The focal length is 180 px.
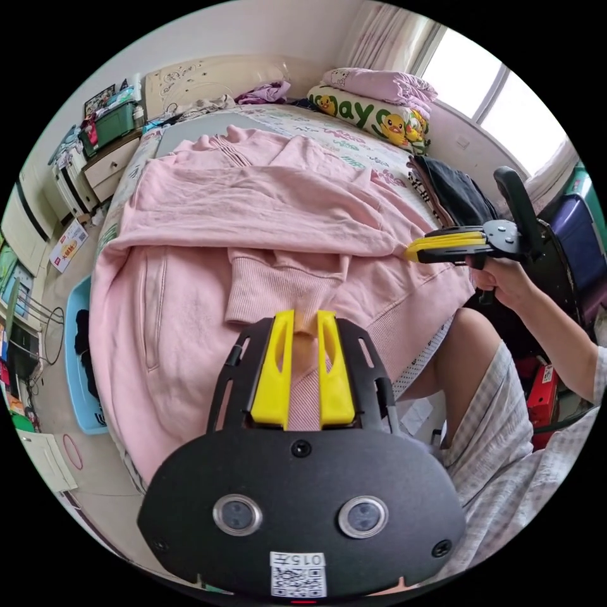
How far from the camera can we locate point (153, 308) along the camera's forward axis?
0.126 meters

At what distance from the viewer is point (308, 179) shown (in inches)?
8.27

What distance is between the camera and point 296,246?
16.9cm

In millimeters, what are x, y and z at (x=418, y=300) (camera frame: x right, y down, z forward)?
(136, -10, 187)

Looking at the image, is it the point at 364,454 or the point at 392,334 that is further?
the point at 392,334

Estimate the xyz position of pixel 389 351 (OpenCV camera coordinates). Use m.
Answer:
(0.082, 0.041, 0.158)

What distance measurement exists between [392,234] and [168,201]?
1.101 feet

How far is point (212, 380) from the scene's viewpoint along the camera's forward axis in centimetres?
11.0

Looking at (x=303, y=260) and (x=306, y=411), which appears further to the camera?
(x=303, y=260)

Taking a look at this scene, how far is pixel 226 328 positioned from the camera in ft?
0.441

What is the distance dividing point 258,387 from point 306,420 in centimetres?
7.4

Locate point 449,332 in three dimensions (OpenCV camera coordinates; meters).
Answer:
(0.234, 0.038, 0.228)

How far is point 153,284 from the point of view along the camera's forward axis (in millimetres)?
136

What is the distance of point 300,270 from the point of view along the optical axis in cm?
16.9

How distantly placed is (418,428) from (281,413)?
801 millimetres

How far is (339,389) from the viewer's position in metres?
0.071

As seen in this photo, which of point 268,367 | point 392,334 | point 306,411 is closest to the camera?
point 268,367

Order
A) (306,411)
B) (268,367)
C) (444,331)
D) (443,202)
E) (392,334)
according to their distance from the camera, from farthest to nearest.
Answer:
(443,202), (444,331), (392,334), (306,411), (268,367)

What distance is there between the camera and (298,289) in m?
0.159

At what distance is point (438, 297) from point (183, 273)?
30.3cm

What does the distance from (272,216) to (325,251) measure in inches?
3.17

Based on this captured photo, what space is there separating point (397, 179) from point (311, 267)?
1.481ft

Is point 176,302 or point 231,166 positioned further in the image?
point 231,166
